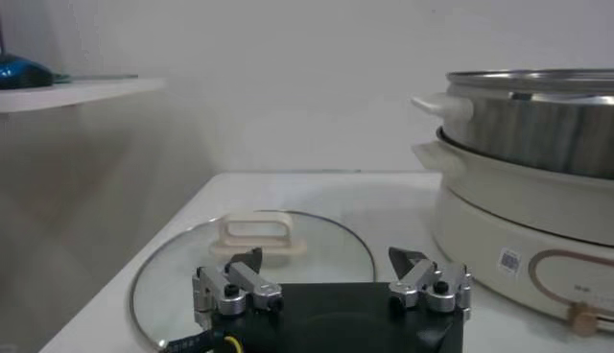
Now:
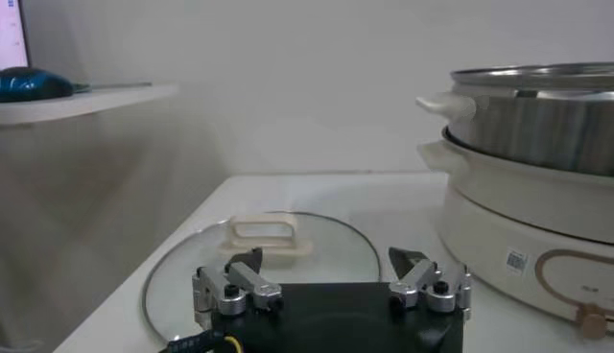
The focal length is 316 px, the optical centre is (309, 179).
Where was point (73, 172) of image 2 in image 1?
[51, 167]
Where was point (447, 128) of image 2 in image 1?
[441, 128]
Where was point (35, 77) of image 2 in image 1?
[13, 64]
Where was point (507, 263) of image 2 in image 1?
[501, 263]
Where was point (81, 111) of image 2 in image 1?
[64, 102]
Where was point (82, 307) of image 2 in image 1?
[58, 308]
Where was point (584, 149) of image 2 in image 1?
[580, 151]
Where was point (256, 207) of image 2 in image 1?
[246, 205]
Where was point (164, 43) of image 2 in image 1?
[151, 35]
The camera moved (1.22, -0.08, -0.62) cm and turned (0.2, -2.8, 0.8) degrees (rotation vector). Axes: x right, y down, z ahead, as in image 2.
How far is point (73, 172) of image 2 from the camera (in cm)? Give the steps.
Same point in image 1: (51, 167)
Lens distortion: small
With the camera's turn undone = (51, 167) rotated by (-0.2, 2.8, -0.8) degrees = (76, 172)
Shift in x = 76 - 73 = 3 px, too small to triangulate
Estimated depth ≈ 76.5 cm
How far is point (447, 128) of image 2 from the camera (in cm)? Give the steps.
Same point in image 1: (441, 128)
Lens distortion: small
With the camera's turn undone = (441, 128) rotated by (-0.2, 2.8, -0.8) degrees = (459, 126)
Shift in x = 459 - 447 = 12 px
Pixels from centre = 459 - 309 = 150 px
Depth = (focal length * move right - pixels from centre * move ahead) / shift = (316 * 1.22 - 150 * (-0.62)) / 12 = (385.52 - (-93)) / 12 = 478.52 / 12 = 39.9 cm
